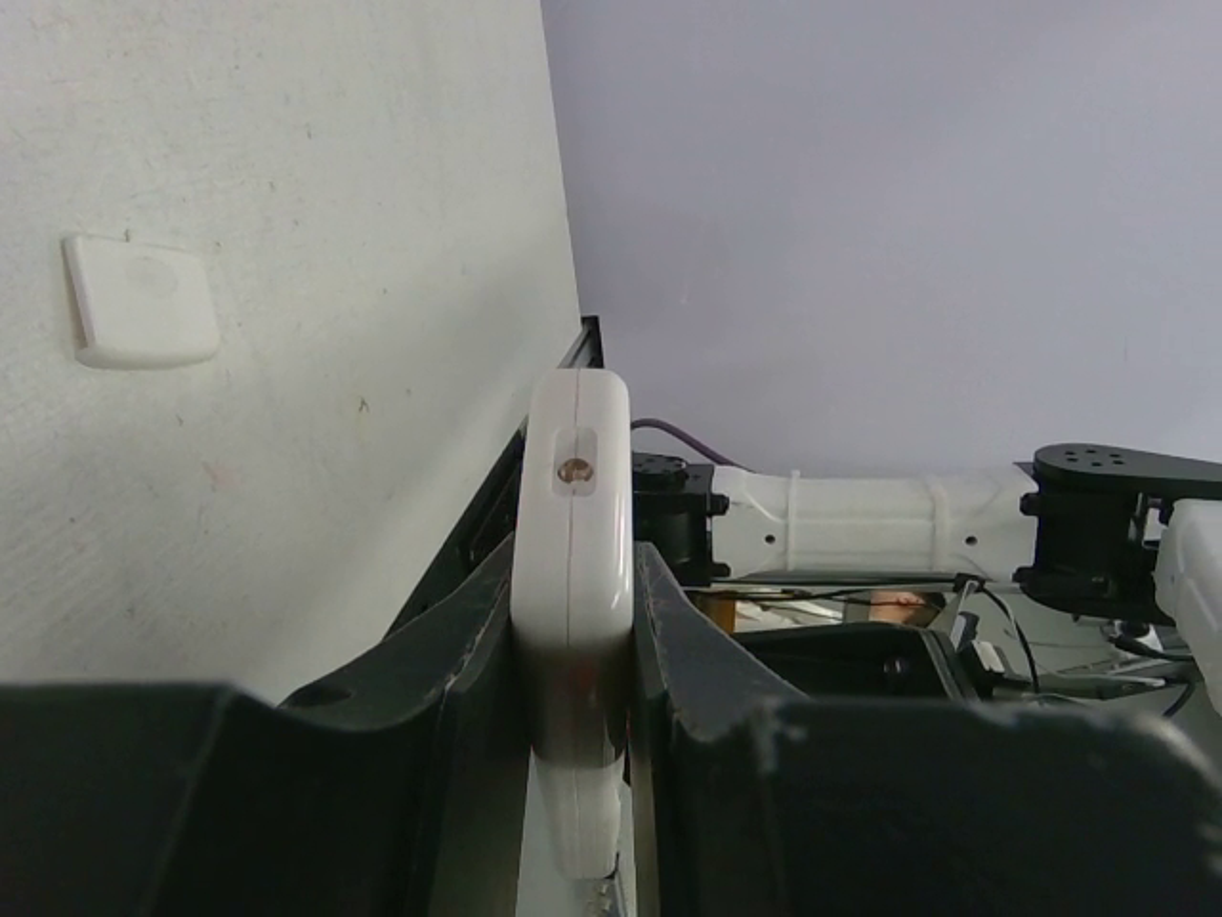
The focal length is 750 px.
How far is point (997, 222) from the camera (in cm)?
67.1
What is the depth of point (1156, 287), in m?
0.676
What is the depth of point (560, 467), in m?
0.113
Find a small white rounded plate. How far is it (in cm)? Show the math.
Position in the image: (144, 325)
Edges: (135, 243), (151, 370)
Span in the image = sqrt((151 - 135)^2 + (370 - 243)^2) = 128 px
Real span ≈ 3.7 cm
Distance from the camera = focal length * real span / span in the image = 750 * 3.7 / 128 = 21.7 cm
